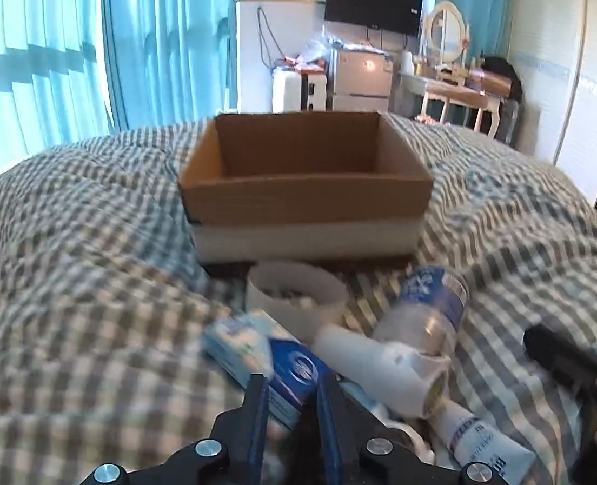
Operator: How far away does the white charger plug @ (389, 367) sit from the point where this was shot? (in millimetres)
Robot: 187
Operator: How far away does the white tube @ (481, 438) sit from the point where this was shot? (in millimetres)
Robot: 137
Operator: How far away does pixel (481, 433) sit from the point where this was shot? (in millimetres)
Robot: 140
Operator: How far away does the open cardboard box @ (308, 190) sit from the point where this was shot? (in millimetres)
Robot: 269
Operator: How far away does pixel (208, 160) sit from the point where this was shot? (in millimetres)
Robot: 357
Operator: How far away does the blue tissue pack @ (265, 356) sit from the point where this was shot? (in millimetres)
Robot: 178
